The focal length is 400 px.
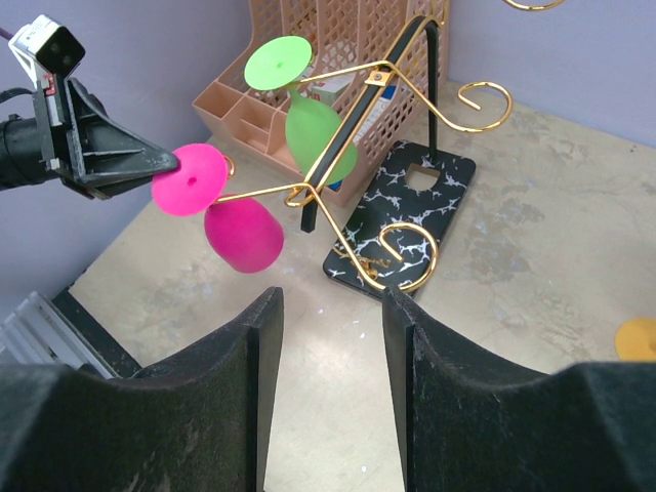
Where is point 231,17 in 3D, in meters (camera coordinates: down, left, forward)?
(-0.443, 0.197, 0.757)

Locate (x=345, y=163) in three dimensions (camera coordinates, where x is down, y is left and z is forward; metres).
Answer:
(-0.113, -0.014, 0.516)

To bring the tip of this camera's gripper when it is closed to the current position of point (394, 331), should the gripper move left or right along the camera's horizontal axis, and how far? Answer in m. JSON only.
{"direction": "right", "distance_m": 0.019}

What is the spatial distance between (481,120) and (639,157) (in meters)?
0.235

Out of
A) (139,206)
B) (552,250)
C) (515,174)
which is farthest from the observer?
(139,206)

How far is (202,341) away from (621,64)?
66.1 centimetres

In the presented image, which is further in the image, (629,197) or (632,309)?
(629,197)

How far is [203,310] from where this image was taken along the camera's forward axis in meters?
0.631

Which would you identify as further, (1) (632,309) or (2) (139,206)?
(2) (139,206)

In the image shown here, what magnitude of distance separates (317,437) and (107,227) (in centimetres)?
55.3

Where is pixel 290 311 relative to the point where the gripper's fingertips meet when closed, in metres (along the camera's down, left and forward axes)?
(0.073, 0.064, 0.449)

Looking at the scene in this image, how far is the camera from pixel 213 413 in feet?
0.213

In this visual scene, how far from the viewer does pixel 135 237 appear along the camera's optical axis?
2.374 ft

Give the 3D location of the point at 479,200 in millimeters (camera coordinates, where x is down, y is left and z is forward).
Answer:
(-78, -220, 612)

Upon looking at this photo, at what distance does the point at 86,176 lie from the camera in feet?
1.143

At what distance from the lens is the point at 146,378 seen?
0.067 m

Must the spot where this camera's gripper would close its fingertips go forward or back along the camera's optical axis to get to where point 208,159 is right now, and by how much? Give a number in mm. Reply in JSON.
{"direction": "forward", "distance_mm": 226}

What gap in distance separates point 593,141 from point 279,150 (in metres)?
0.505

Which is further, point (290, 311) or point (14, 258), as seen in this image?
point (14, 258)

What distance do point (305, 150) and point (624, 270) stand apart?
0.443 metres

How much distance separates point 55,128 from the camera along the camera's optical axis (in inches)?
13.62

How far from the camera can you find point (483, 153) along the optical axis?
2.119 feet

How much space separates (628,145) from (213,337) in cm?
71.3

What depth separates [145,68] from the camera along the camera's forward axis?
0.672 m

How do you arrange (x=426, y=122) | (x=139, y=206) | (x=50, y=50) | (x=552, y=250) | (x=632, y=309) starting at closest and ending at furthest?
(x=50, y=50), (x=632, y=309), (x=552, y=250), (x=426, y=122), (x=139, y=206)

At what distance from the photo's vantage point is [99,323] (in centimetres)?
66.2

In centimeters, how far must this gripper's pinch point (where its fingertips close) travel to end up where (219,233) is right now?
30.6
